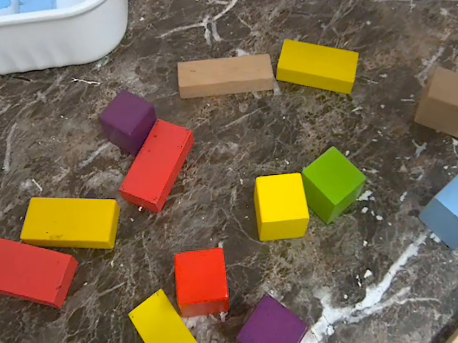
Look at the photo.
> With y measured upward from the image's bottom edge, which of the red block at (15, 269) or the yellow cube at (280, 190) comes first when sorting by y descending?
the yellow cube
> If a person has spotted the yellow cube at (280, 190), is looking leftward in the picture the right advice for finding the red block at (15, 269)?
yes
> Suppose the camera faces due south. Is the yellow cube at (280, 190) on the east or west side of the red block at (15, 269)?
west
